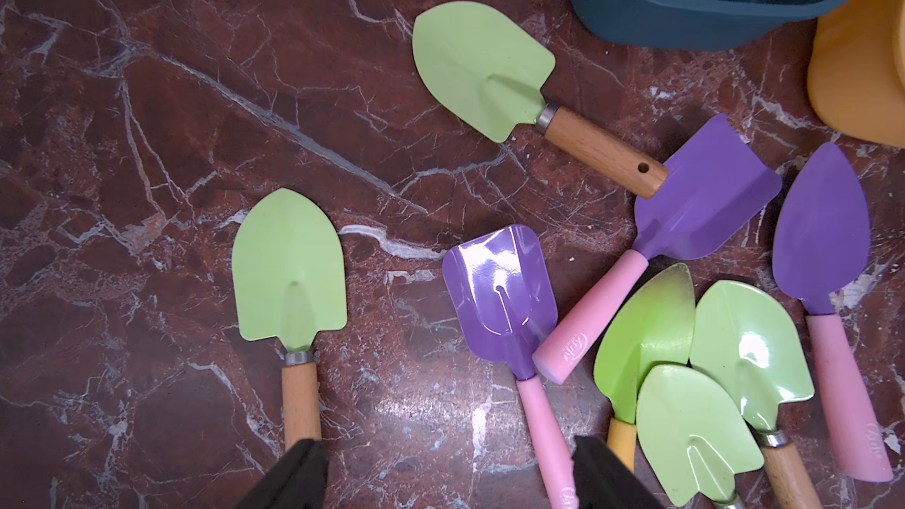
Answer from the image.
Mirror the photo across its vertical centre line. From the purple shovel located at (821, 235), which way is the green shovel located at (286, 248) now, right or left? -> Right
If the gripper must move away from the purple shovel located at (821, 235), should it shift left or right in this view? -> Left
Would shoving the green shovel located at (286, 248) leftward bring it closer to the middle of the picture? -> No
